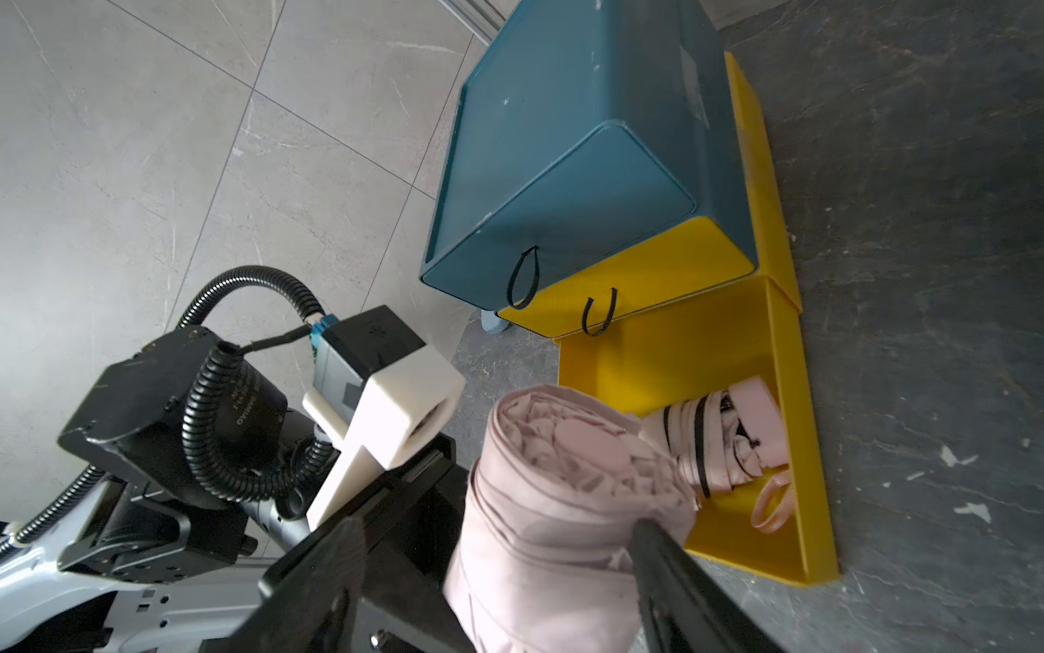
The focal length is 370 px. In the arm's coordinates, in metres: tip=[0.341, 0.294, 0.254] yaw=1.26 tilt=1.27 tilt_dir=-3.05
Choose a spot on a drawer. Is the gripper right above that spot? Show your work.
Drawer: pixel (790, 317)
Where the gripper would land: (783, 573)
Error right in the image ≈ 0.048 m
Error up in the image ≈ 0.139 m
Image right, in the arm's axes = (cos(yaw), sin(yaw)) = (cos(1.26), sin(1.26)) = (0.306, 0.952)
Image up, in the arm's axes = (-sin(yaw), cos(yaw)) = (-0.952, 0.306)
Move = error right · image right + error up · image up = 0.048 · (0.306, 0.952) + 0.139 · (-0.952, 0.306) = (-0.118, 0.088) m
Target = tip + move = (0.341, 0.294) + (-0.118, 0.088) = (0.223, 0.382) m
Distance to move = √((-0.118)² + 0.088²) = 0.147 m
Lined up (within 0.02 m)? 0.147 ≥ 0.02, so no
